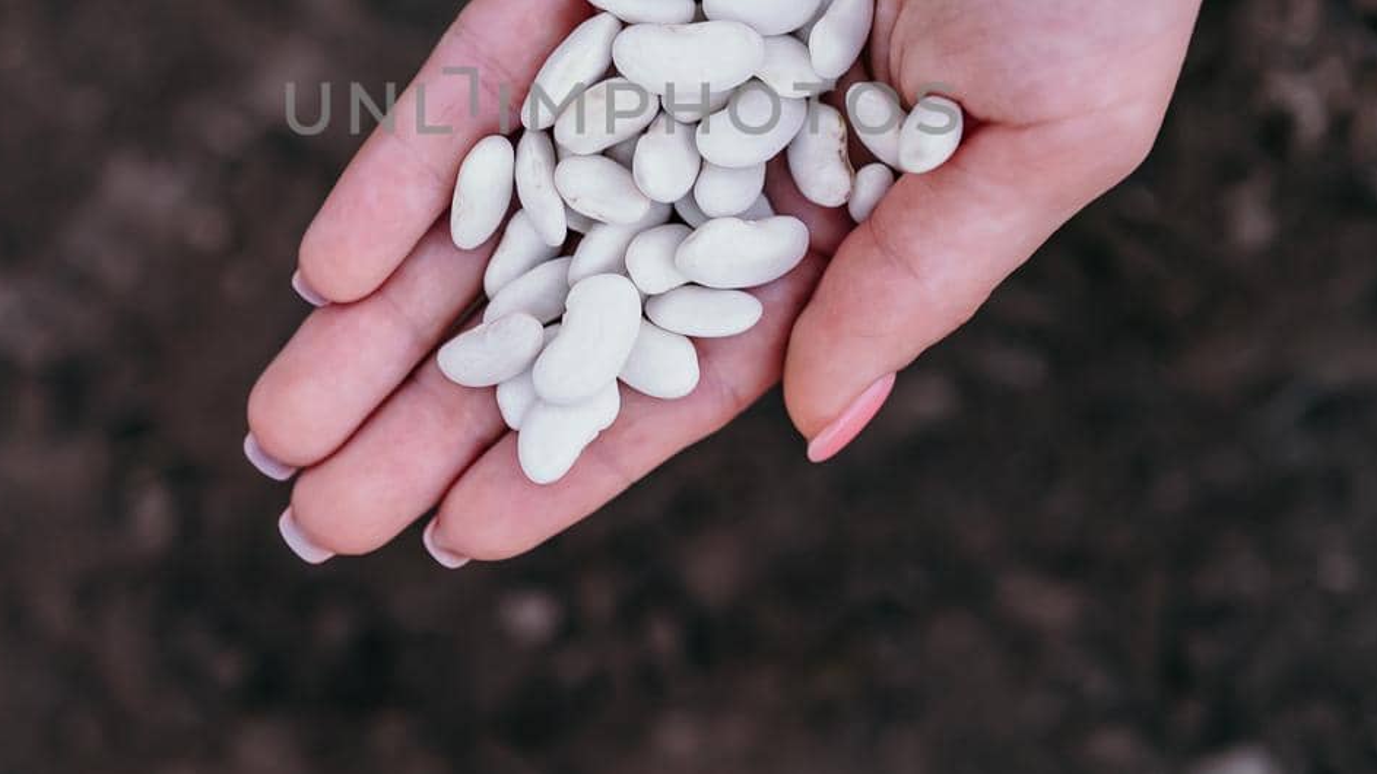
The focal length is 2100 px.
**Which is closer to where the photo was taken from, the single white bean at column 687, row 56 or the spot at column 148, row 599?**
single white bean at column 687, row 56

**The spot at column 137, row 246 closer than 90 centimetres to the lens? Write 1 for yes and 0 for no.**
1

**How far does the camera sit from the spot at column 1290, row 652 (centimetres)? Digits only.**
35.9

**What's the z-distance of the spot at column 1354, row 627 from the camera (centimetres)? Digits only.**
35.9

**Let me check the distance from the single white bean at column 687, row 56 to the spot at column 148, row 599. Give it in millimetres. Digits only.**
151

